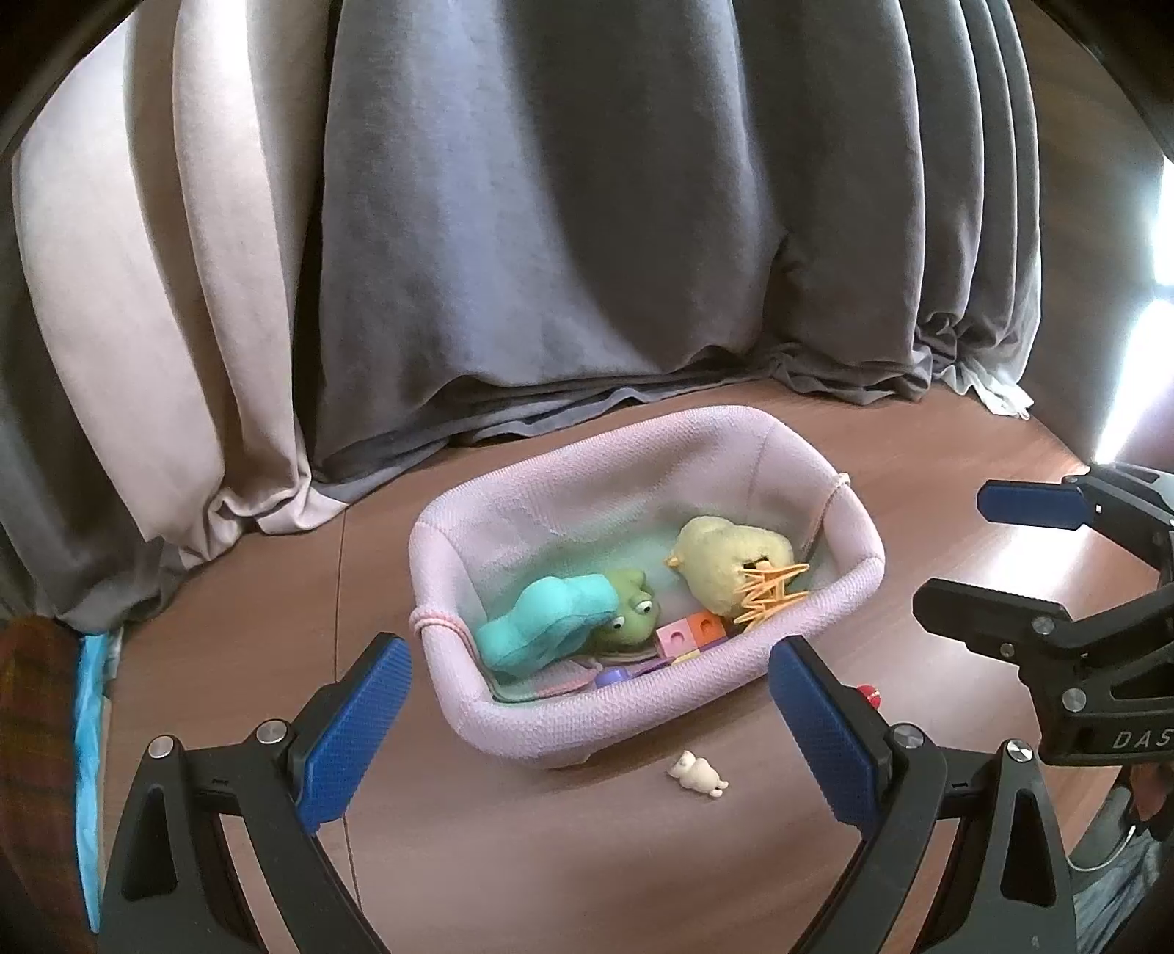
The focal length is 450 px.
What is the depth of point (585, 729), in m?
0.16
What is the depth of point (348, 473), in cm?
42.5
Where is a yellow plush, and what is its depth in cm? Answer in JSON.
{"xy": [735, 571], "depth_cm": 22.5}
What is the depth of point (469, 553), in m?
0.24
